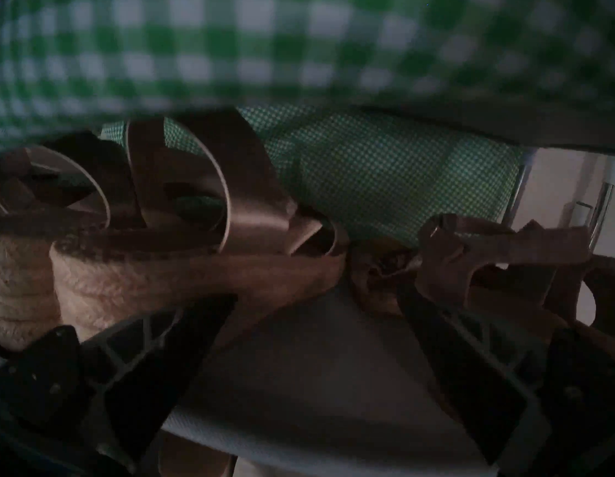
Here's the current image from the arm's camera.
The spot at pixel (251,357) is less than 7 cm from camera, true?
no
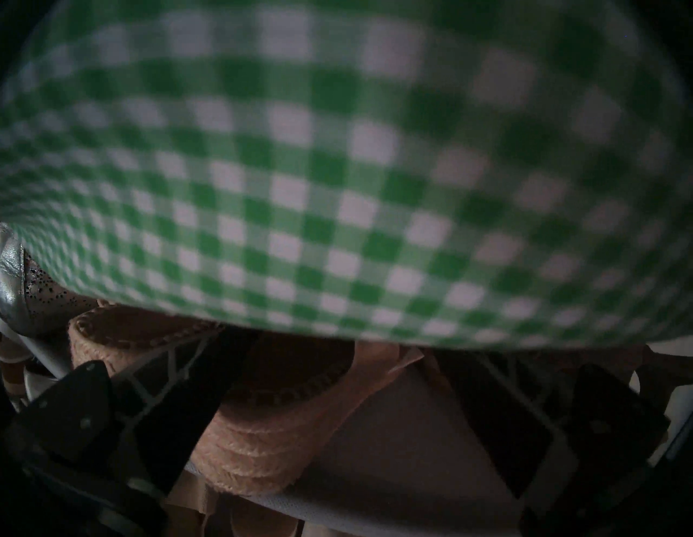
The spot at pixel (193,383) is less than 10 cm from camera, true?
yes
